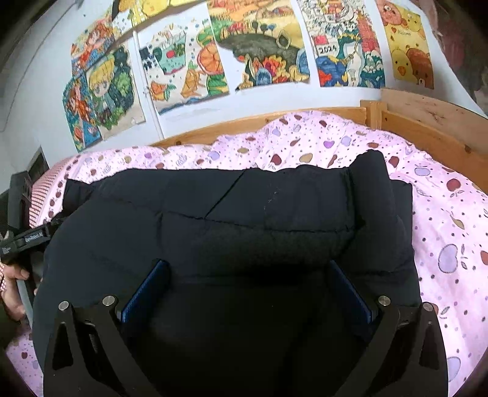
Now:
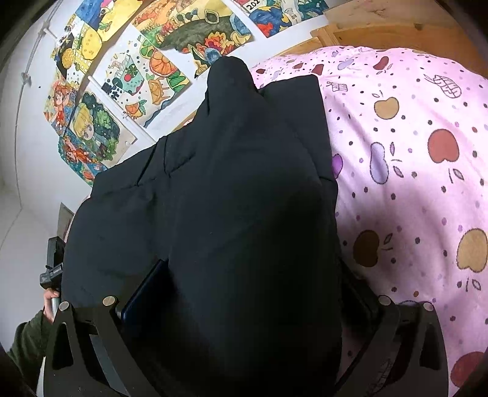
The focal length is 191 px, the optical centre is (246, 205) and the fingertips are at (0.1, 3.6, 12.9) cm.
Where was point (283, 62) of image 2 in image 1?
[352, 130]
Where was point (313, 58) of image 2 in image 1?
[388, 145]
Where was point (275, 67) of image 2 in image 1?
[342, 130]
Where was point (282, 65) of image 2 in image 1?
[352, 134]
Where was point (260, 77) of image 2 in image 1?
[323, 130]
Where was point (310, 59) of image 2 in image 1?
[385, 144]
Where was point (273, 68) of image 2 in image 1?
[340, 131]
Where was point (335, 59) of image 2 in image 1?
[409, 158]
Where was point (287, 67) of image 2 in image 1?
[360, 140]
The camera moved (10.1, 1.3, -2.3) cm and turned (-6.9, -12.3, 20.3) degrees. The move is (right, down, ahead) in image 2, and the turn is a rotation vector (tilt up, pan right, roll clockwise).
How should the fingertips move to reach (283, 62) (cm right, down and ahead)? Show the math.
Same point in image 1: (352, 130)
Lens distortion: too large to triangulate
Depth by eye ≈ 21.7 cm
Right of the camera ≈ 5.5 cm
Down from the camera ≈ -21.0 cm
From the fingertips = (right, down, depth) - fingertips = (5.5, -21.0, 21.7) - (0.1, 3.6, 12.9) = (5.4, -24.6, 8.8) cm
If I closed now, would that point be between the fingertips? no
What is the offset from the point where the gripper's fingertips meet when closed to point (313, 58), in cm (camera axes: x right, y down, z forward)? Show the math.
Same point in image 1: (388, 145)
Lens distortion: too large to triangulate
Depth by eye ≈ 16.4 cm
Right of the camera ≈ 8.0 cm
Down from the camera ≈ -17.5 cm
From the fingertips = (right, down, depth) - fingertips = (8.0, -17.5, 16.4) - (0.1, 3.6, 12.9) = (7.9, -21.1, 3.5) cm
If I closed now, would that point be between the fingertips? no
